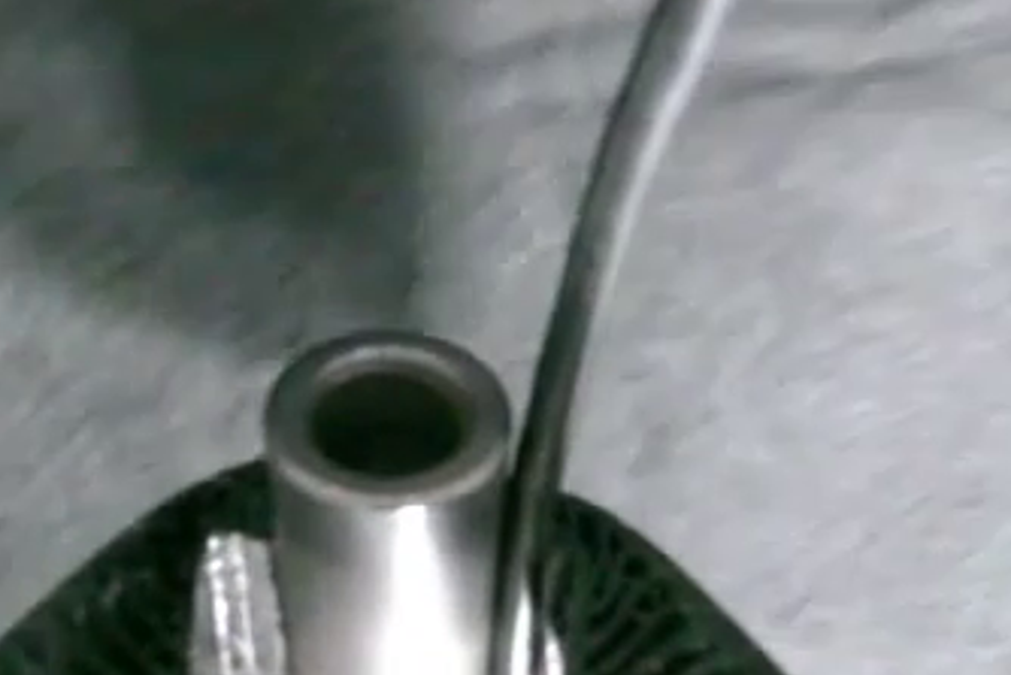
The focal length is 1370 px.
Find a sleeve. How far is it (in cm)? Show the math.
Position in the image: (382, 631)
Opposite edges: (270, 549), (497, 549)
Size in the image = 497 − 270 = 227 px
True size ≈ 1.9 cm
Depth = focal length × true size / size in the image = 1370 × 1.9 / 227 = 11.5 cm
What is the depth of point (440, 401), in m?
0.116
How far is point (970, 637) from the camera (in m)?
0.174
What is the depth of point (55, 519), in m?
0.168
